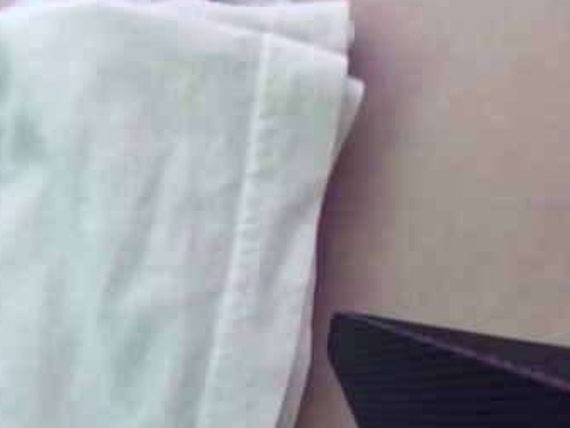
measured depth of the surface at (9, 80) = 15.6 cm
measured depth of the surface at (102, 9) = 14.0 cm
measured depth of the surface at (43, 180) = 16.0 cm
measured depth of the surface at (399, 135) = 16.2 cm
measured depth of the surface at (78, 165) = 14.7 cm
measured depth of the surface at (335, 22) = 14.8 cm
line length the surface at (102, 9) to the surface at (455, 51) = 9.7 cm
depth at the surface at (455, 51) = 15.4 cm
